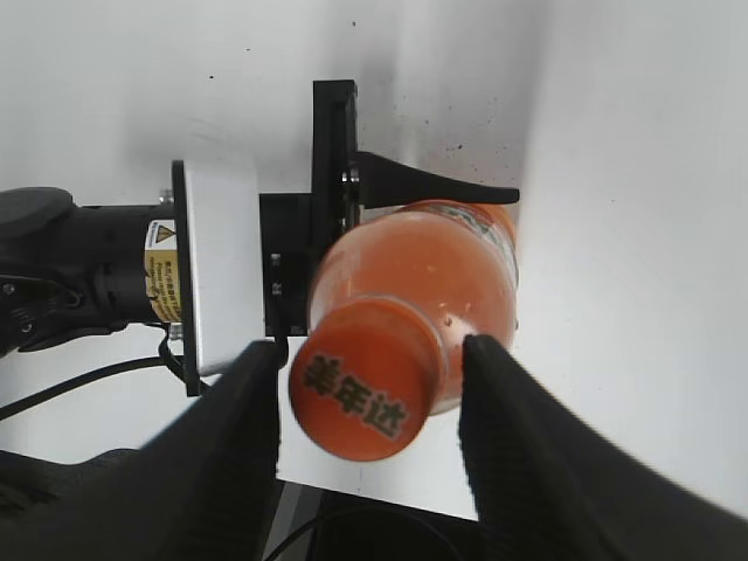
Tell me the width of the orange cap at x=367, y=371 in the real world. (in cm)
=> Something like 2.6 centimeters.
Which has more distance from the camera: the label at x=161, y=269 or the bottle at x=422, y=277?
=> The label is the more distant one.
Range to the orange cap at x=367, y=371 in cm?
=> About 10.4 centimeters from the camera.
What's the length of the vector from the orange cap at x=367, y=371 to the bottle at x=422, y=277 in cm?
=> Best guess: 3.2 centimeters.
